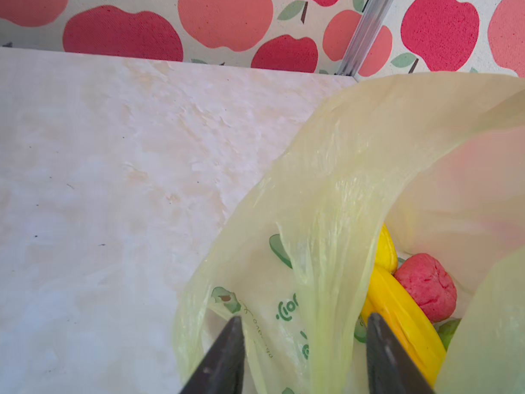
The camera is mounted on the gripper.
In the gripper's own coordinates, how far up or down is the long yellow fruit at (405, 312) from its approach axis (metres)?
0.167 metres down
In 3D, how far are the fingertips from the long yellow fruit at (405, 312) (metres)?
0.239 metres
